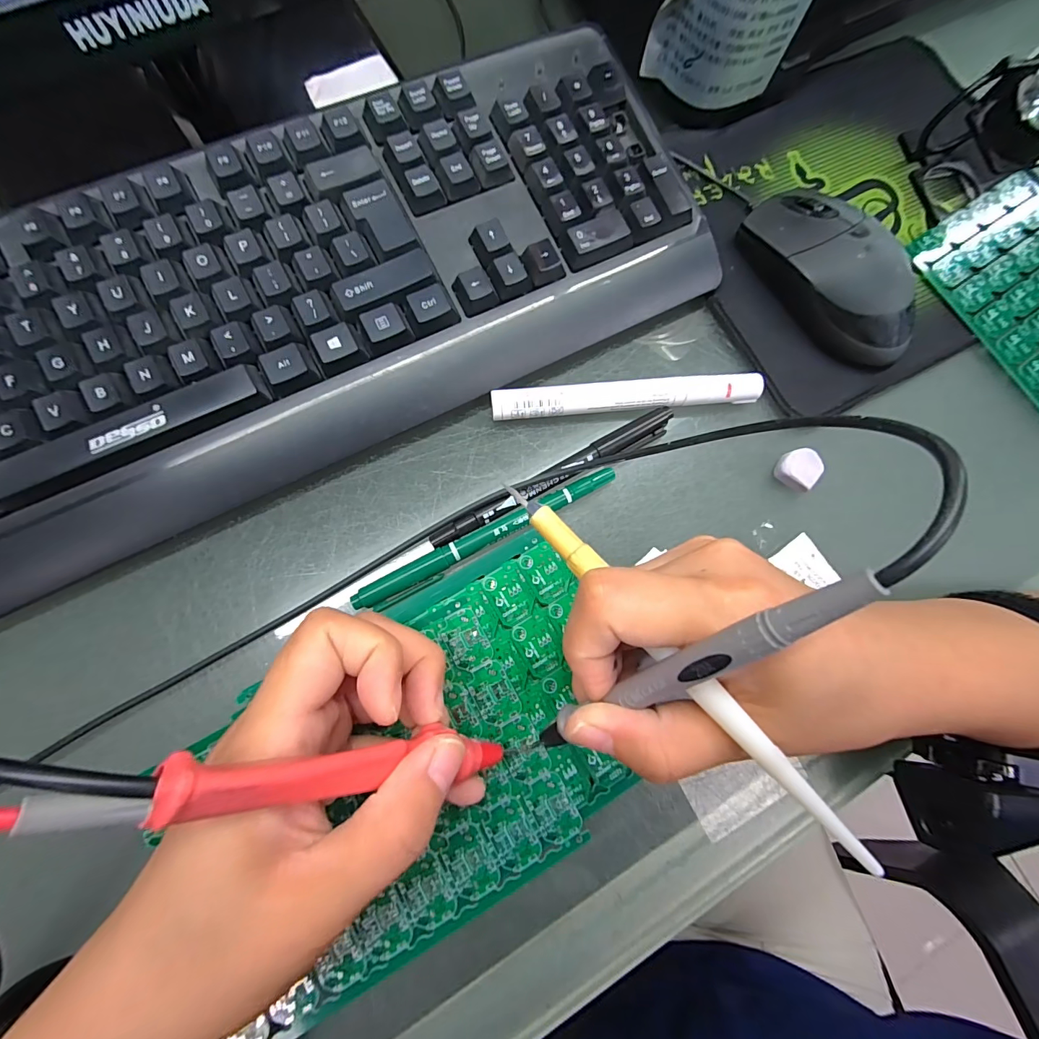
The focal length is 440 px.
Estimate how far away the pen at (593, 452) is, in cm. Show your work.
Edges: (431, 542), (672, 414)
Actual size across the line of sight ≈ 14.0 cm
Size in the image = sqrt((672 - 431)^2 + (542 - 414)^2) = 273 px
Depth = focal length * actual size / size in the image = 440 * 14.0 / 273 = 22.6 cm
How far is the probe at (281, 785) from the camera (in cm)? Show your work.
Edges: (0, 810), (486, 769)
Actual size across the line of sight ≈ 13.9 cm
Size in the image = sqrt((486 - 0)^2 + (810 - 769)^2) = 488 px
Depth = focal length * actual size / size in the image = 440 * 13.9 / 488 = 12.5 cm
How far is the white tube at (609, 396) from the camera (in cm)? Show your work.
Edges: (491, 406), (763, 385)
Actual size across the line of sight ≈ 14.5 cm
Size in the image = sqrt((763 - 491)^2 + (406 - 385)^2) = 273 px
Depth = focal length * actual size / size in the image = 440 * 14.5 / 273 = 23.4 cm
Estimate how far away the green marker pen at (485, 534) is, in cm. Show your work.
Edges: (352, 607), (613, 469)
Actual size across the line of sight ≈ 14.5 cm
Size in the image = sqrt((613 - 352)^2 + (607 - 469)^2) = 295 px
Depth = focal length * actual size / size in the image = 440 * 14.5 / 295 = 21.6 cm
